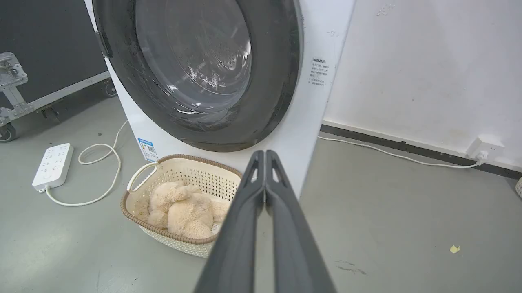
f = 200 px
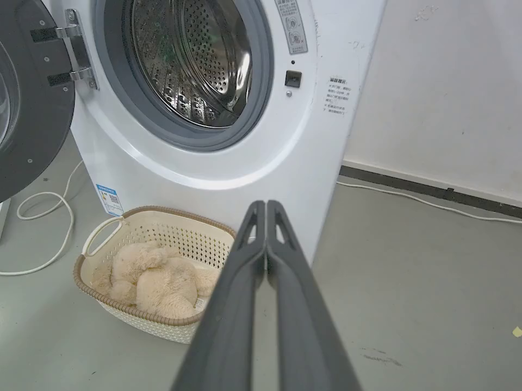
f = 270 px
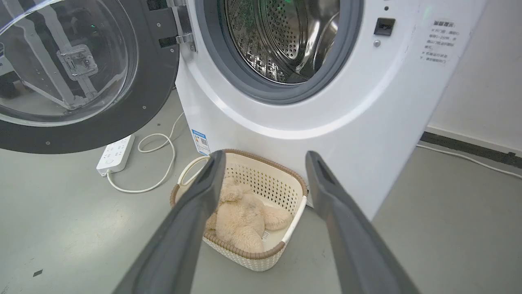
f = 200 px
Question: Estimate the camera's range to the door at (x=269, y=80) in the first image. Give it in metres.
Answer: 0.367

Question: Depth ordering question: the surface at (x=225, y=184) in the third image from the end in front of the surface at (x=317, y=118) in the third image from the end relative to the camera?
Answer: no

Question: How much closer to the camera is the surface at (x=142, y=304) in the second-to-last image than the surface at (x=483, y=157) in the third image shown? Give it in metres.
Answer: 0.185

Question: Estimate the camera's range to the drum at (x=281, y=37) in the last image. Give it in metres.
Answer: 0.700

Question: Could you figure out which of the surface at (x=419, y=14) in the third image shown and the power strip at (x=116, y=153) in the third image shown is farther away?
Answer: power strip at (x=116, y=153) in the third image shown

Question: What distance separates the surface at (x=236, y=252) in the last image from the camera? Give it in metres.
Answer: 0.369

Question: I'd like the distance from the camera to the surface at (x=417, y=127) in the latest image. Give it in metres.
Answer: 0.298

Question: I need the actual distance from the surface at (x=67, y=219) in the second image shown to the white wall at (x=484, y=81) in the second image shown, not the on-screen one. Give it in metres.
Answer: 1.270

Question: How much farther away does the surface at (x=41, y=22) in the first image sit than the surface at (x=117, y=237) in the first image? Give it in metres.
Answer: 0.234

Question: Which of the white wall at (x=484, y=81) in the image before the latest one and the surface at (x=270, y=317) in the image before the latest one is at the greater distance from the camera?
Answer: white wall at (x=484, y=81) in the image before the latest one

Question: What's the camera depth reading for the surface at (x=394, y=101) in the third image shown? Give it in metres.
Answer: 0.296

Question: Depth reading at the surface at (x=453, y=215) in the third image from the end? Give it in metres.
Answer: 0.680

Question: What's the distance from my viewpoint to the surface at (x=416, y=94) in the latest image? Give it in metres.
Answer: 0.277

